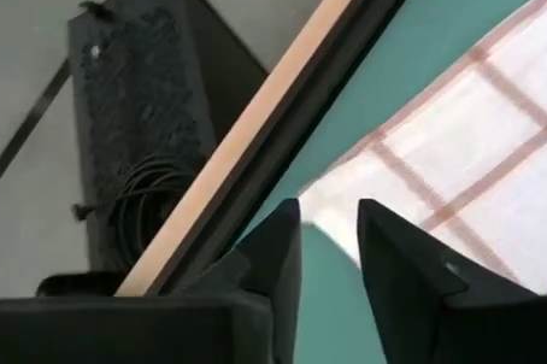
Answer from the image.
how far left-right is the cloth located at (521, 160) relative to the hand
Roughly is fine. 10 centimeters to the right
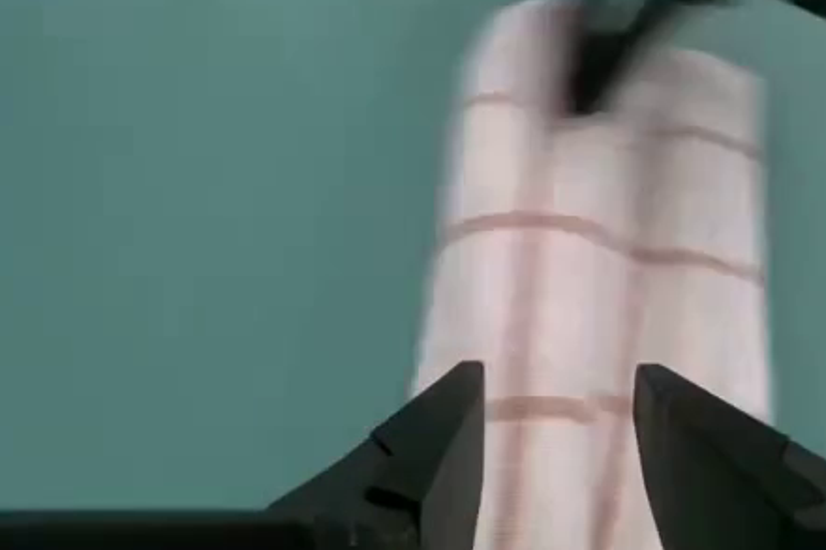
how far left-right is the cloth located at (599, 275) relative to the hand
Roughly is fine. 3 centimeters to the right
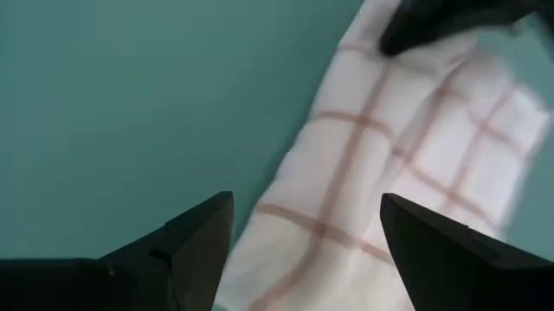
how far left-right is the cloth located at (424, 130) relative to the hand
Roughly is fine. 11 centimeters to the right
